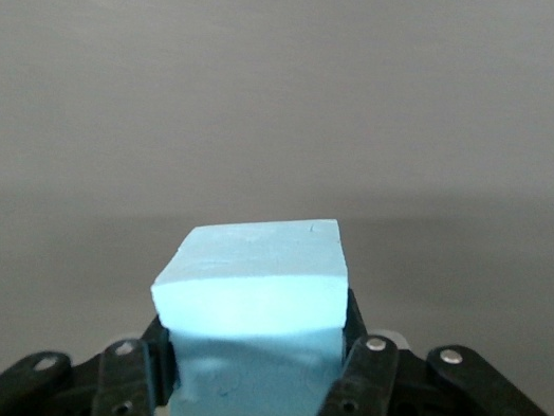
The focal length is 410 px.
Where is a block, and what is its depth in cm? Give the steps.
Location: (250, 296)
Opposite edges: (161, 320), (345, 320)
Size in the image = 345 - 161 = 184 px
Physical size ~ 5.8 cm
Distance = focal length * physical size / size in the image = 410 * 5.8 / 184 = 12.9 cm
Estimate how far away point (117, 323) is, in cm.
37.7
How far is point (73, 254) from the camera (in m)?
0.366
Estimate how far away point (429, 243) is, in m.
0.359
